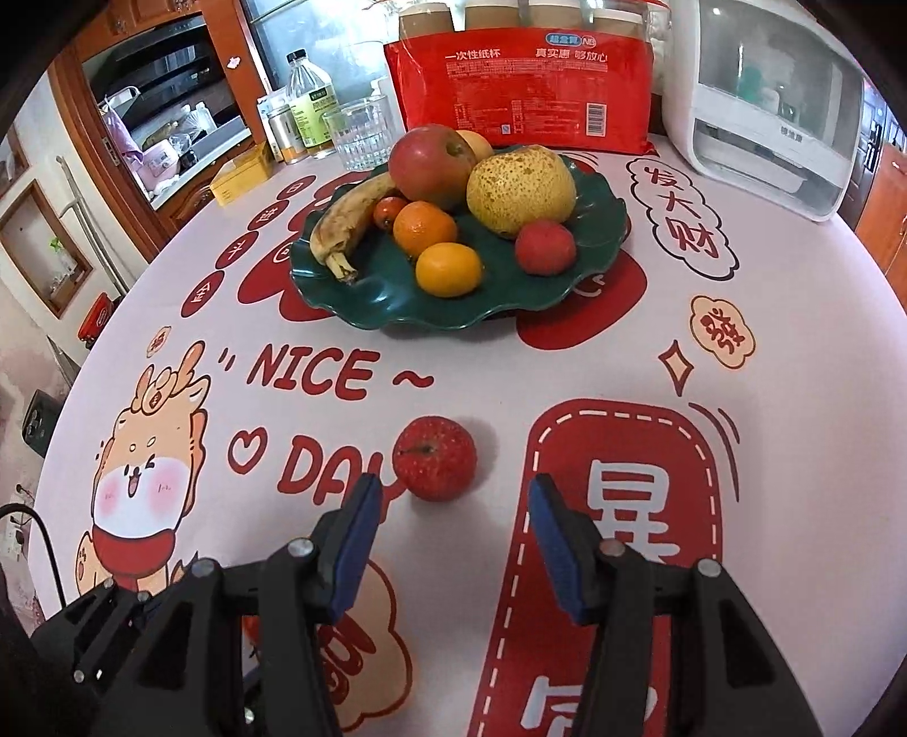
Looking from the bottom of the picture upward, is the banana seen later than the speckled red fruit located at (436, 458)?
Answer:
yes
Reading the photo as a north-up map, which of the banana or the speckled red fruit located at (436, 458) would you reach first when walking in from its northern edge?
Answer:
the banana
